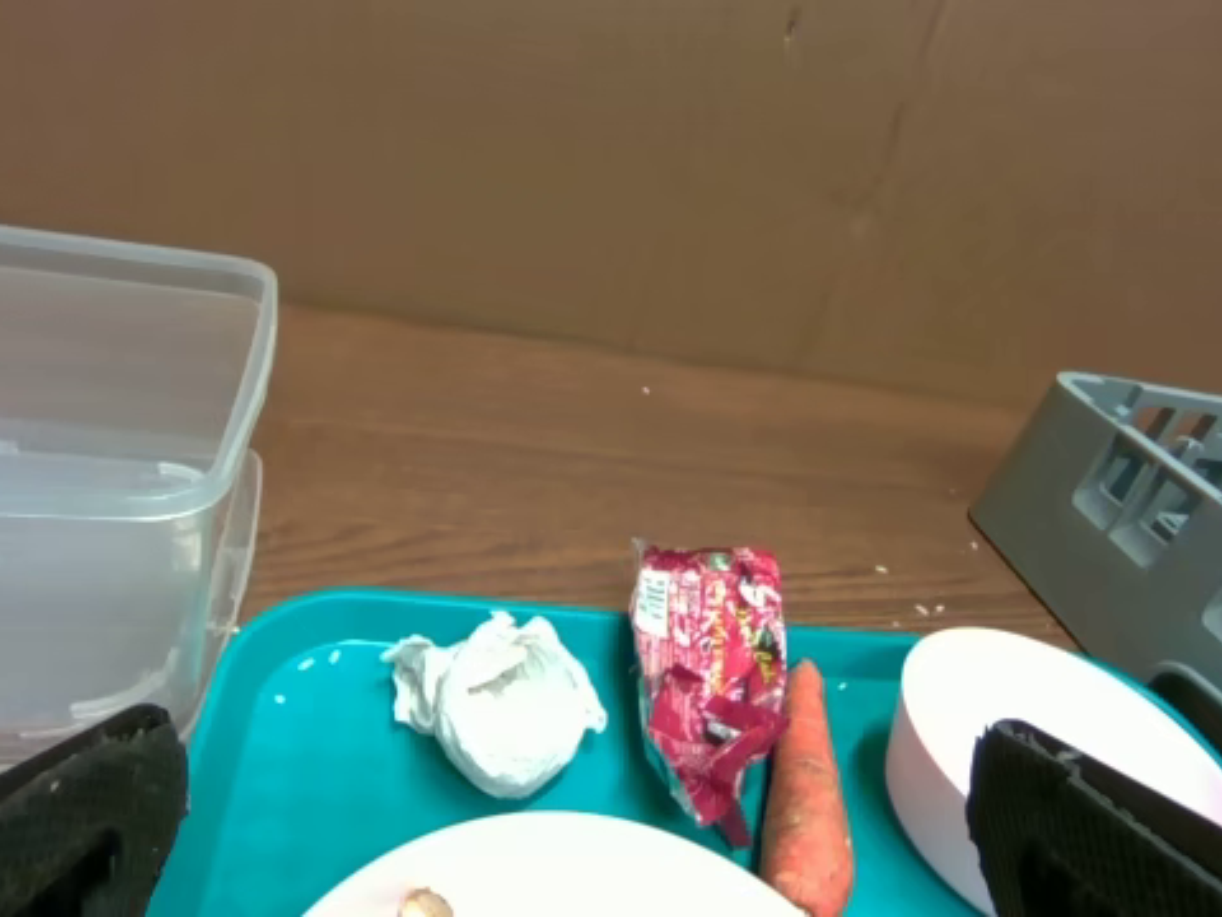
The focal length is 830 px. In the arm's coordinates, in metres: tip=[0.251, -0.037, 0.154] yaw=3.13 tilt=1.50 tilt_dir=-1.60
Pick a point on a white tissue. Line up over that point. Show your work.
White tissue: at (495, 691)
Going straight down, the gripper lands: below the picture
Offset right in the picture ≈ 0.003 m
Offset up in the picture ≈ 0.139 m
Picture right, in the arm's axes = (cos(yaw), sin(yaw)) = (cos(3.13), sin(3.13)) = (-1.000, 0.012)
Picture up, in the arm's axes = (-sin(yaw), cos(yaw)) = (-0.012, -1.000)
Move = offset right × picture right + offset up × picture up = 0.003 × (-1.000, 0.012) + 0.139 × (-0.012, -1.000) = (-0.005, -0.139) m
New position = tip + move = (0.251, -0.037) + (-0.005, -0.139) = (0.246, -0.176) m
Distance to move = √((-0.005)² + (-0.139)²) = 0.139 m
Lined up already (within 0.02 m)? 0.139 ≥ 0.02, so no
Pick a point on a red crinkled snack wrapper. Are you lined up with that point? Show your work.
Red crinkled snack wrapper: at (706, 610)
Going straight down, the gripper lands: below the picture
Offset right in the picture ≈ 0.087 m
Offset up in the picture ≈ 0.200 m
Picture right, in the arm's axes = (cos(yaw), sin(yaw)) = (cos(3.13), sin(3.13)) = (-1.000, 0.012)
Picture up, in the arm's axes = (-sin(yaw), cos(yaw)) = (-0.012, -1.000)
Move = offset right × picture right + offset up × picture up = 0.087 × (-1.000, 0.012) + 0.200 × (-0.012, -1.000) = (-0.089, -0.199) m
New position = tip + move = (0.251, -0.037) + (-0.089, -0.199) = (0.162, -0.236) m
Distance to move = √((-0.089)² + (-0.199)²) = 0.218 m
Lined up (within 0.02 m)? 0.218 ≥ 0.02, so no
